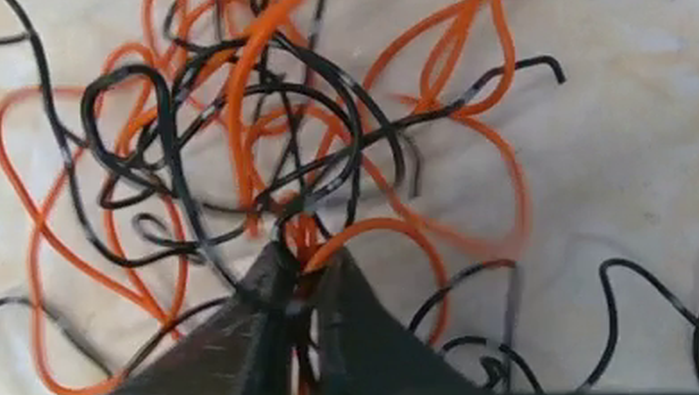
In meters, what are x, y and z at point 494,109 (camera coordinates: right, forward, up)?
(0.030, 0.163, 0.019)

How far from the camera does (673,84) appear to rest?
158mm

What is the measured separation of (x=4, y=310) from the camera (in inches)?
7.12

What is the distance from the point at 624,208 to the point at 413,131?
0.05 metres

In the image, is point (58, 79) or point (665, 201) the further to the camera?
point (58, 79)

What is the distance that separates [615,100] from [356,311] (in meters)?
0.08

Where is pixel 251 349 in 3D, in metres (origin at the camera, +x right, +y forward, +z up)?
(-0.012, 0.093, -0.018)

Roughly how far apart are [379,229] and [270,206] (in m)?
0.02

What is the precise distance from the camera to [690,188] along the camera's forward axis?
15.7 centimetres

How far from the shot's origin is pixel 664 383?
0.517ft

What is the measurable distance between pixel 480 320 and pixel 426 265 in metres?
0.02

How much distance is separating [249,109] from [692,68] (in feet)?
0.30

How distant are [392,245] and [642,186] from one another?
0.05 m

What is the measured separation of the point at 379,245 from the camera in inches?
6.56

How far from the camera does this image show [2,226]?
0.18 meters

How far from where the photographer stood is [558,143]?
0.528 ft

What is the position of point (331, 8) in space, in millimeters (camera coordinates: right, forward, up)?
(-4, 169, 42)

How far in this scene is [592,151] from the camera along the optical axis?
160 millimetres

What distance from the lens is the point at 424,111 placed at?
0.537 ft
